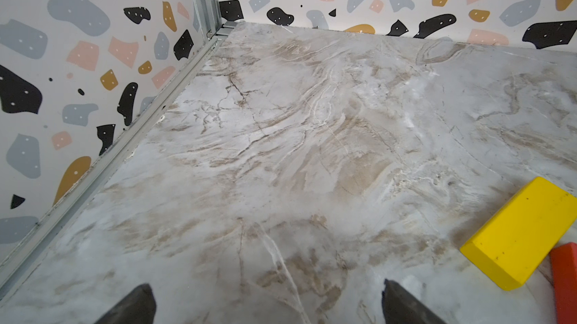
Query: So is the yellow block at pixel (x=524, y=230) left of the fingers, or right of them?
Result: right
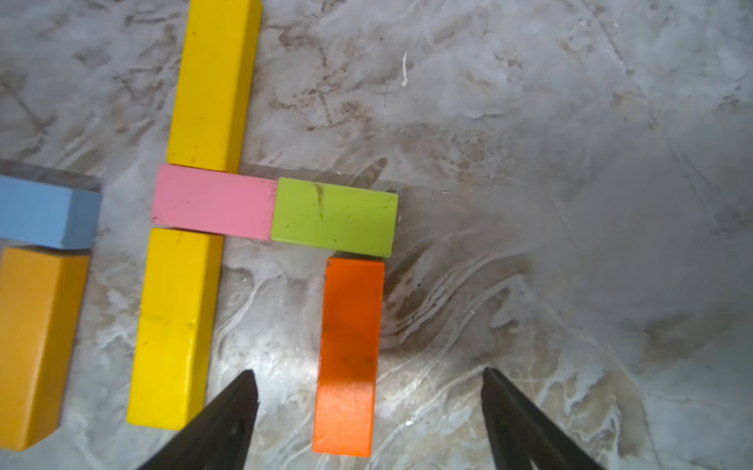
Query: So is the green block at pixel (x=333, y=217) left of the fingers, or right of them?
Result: left
